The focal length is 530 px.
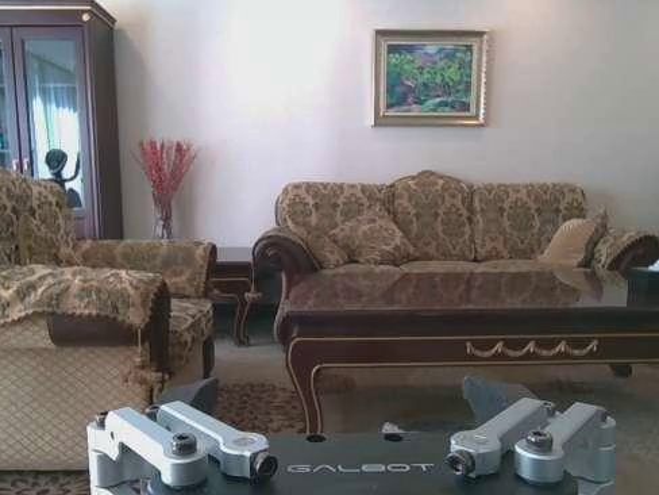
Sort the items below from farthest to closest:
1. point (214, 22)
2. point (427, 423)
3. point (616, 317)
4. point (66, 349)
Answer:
point (214, 22)
point (427, 423)
point (616, 317)
point (66, 349)

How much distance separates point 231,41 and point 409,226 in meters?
1.759

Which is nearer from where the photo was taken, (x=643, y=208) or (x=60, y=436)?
(x=60, y=436)

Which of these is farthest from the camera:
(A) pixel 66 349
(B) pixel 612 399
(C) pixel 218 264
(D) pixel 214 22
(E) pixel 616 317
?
(D) pixel 214 22

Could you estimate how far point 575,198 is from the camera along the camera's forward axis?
139.93 inches

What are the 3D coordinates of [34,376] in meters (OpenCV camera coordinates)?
(-0.873, 0.382, 1.531)

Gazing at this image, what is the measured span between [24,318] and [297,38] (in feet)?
9.454

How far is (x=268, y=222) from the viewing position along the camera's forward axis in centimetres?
376.0

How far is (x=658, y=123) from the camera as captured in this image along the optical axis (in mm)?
3826

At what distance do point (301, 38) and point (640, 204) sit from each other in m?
2.683

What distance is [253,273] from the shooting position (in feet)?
9.836

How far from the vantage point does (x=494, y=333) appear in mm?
1805

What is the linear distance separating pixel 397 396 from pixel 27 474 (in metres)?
1.443

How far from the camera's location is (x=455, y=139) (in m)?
3.805

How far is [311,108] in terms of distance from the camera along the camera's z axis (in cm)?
374.6

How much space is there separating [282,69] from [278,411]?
2.458 meters

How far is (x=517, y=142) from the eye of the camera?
3816 millimetres

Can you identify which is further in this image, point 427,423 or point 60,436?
point 427,423

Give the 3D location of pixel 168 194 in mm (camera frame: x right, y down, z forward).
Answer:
(-1095, -361, 3597)

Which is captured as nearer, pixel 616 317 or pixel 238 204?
pixel 616 317

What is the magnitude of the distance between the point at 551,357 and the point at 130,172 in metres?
3.028

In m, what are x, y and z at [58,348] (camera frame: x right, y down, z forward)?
(-0.762, 0.283, 1.463)

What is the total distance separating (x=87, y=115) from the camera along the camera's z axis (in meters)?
3.290
